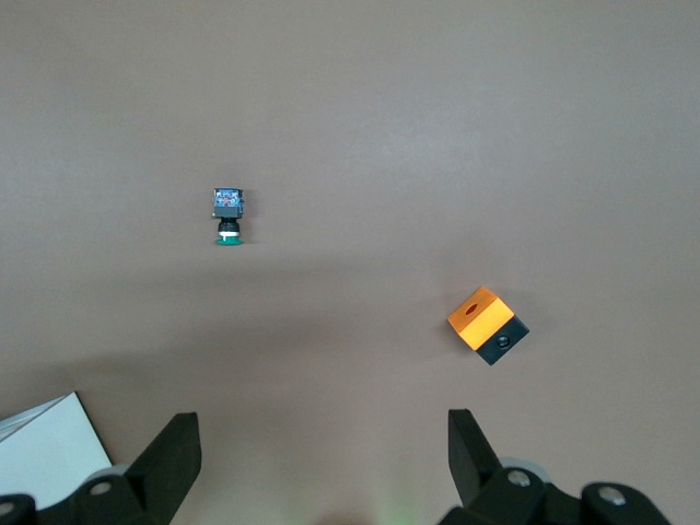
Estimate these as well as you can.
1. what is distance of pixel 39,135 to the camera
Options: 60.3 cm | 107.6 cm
60.3 cm
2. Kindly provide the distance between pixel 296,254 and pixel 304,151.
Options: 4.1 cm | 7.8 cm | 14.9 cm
14.9 cm
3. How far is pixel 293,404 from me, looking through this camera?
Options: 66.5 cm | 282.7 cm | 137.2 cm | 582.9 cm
66.5 cm
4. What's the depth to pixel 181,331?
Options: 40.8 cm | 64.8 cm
64.8 cm
